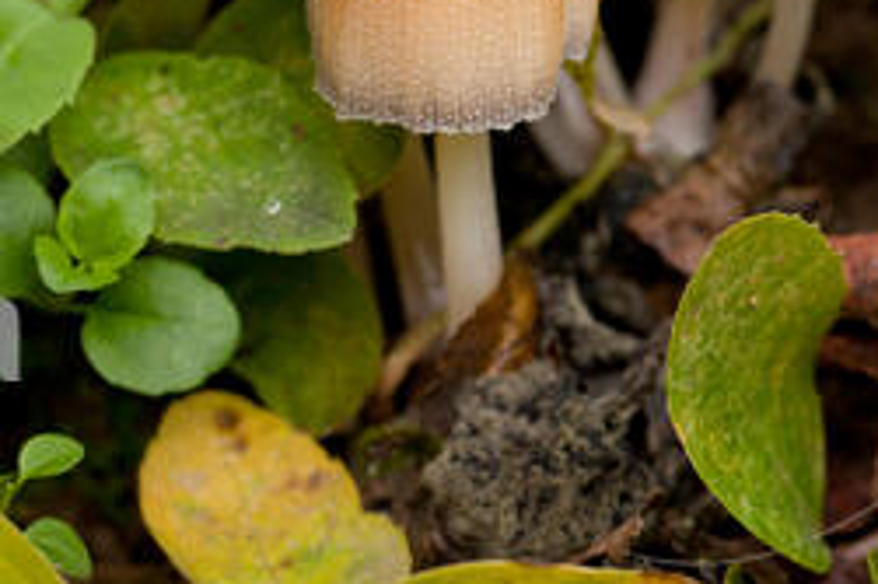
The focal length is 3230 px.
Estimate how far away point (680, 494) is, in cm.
31.7
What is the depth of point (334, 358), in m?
0.325
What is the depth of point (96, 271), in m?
0.304
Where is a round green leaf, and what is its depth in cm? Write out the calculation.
Position in the image: (760, 379)
Edge pixels: (753, 218), (767, 543)
Apparent size = sqrt((767 - 753)^2 + (543 - 218)^2) = 325 px
Actual size ≈ 3.1 cm
Depth = focal length * actual size / apparent size = 3230 * 3.1 / 325 = 30.8 cm
